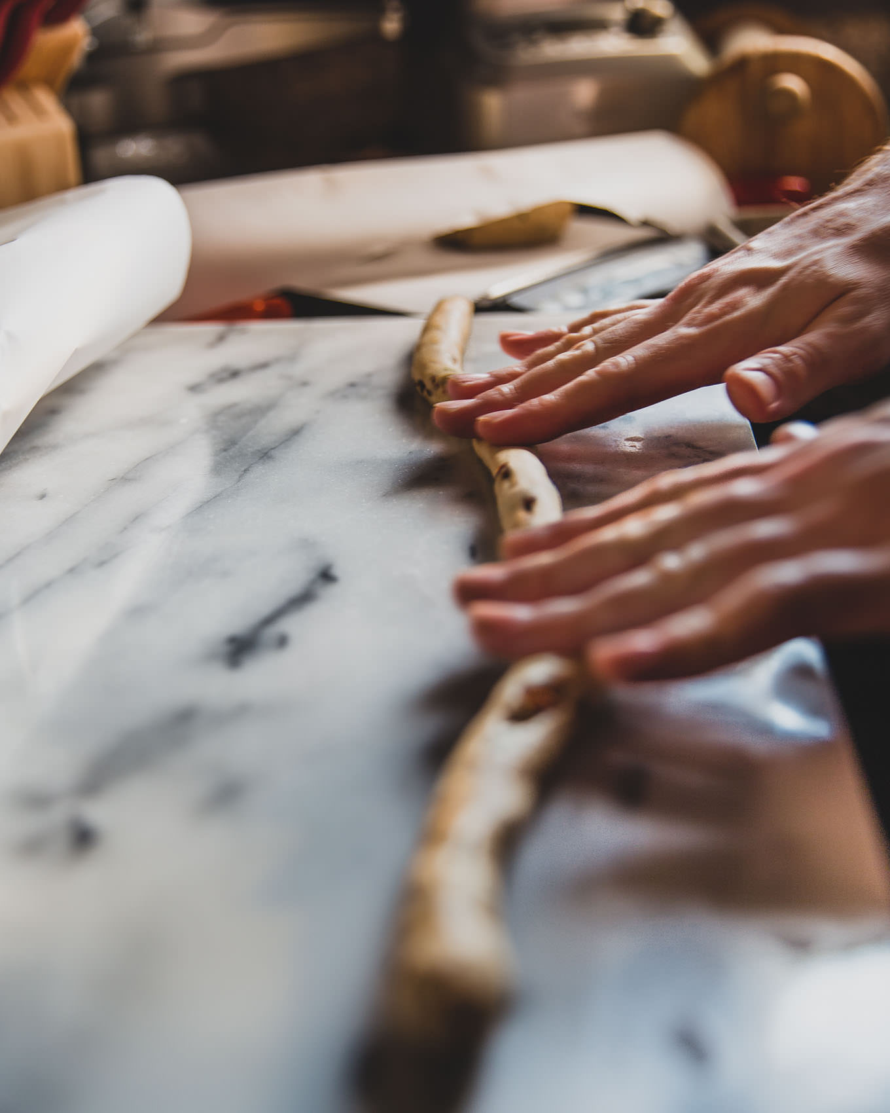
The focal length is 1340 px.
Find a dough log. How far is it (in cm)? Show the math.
Location: (478, 788)
Edges: (445, 1055), (467, 304)
Size in the image = √((467 − 445)² + (1055 − 304)²) = 751 px
True size ≈ 28.0 cm
Distance = focal length × true size / size in the image = 1340 × 28.0 / 751 = 50.0 cm
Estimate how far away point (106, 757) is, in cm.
56.7
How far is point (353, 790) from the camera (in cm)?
54.2
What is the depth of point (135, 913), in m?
0.501
